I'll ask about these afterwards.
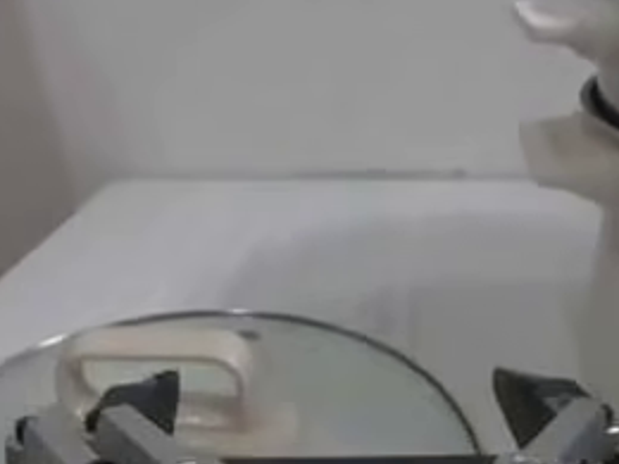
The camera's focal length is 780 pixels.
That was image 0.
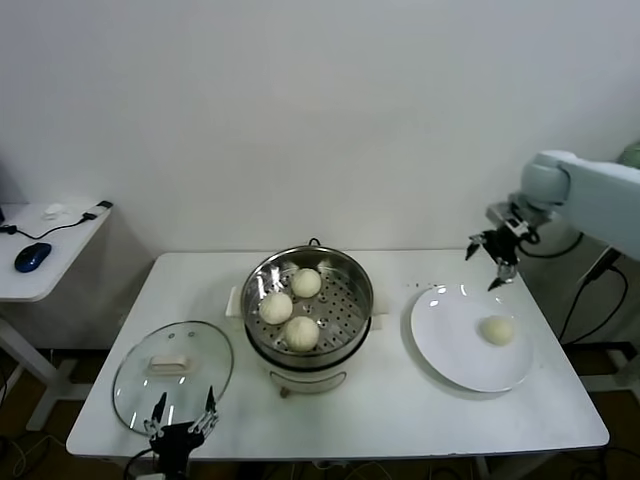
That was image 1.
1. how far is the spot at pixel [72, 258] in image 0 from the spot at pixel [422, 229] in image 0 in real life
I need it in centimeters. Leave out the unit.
27.2
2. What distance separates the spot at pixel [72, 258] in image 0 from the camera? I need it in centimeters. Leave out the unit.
59.8
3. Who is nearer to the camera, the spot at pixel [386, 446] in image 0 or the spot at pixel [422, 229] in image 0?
spot at pixel [386, 446] in image 0
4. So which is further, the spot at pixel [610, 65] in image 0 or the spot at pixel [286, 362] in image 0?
spot at pixel [286, 362] in image 0
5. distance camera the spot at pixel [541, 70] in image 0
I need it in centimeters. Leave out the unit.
68.0
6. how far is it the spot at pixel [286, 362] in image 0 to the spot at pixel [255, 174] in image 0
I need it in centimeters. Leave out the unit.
34.2
